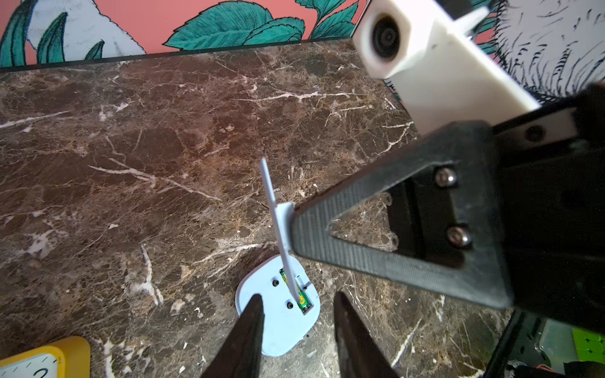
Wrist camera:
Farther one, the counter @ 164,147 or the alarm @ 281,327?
the counter

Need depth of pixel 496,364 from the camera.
0.349m

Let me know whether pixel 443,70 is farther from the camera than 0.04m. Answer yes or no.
yes

